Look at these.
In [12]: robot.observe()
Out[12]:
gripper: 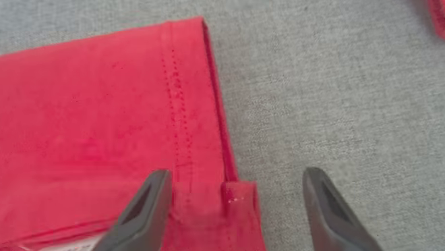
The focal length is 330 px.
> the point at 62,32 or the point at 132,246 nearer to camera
Should be the point at 132,246.
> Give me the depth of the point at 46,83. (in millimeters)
Estimated at 147mm.
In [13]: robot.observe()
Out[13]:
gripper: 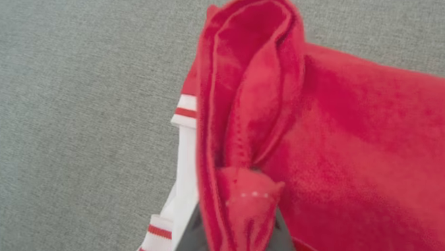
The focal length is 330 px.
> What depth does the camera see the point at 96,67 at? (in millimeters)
Close to 237mm.
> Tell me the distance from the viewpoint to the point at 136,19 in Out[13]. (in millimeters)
Close to 248mm.
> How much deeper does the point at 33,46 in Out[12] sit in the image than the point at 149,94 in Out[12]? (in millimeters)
I'd say 26mm.
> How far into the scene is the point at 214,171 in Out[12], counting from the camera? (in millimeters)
That's 121mm.
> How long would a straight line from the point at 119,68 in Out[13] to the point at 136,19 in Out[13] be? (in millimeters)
Approximately 42mm.
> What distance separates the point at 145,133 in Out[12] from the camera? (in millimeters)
The camera is 135mm from the point at 145,133 in Out[12].
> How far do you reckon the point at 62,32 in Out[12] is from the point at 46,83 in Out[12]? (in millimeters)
About 32mm apart.
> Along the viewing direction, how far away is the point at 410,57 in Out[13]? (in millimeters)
Maybe 168mm.
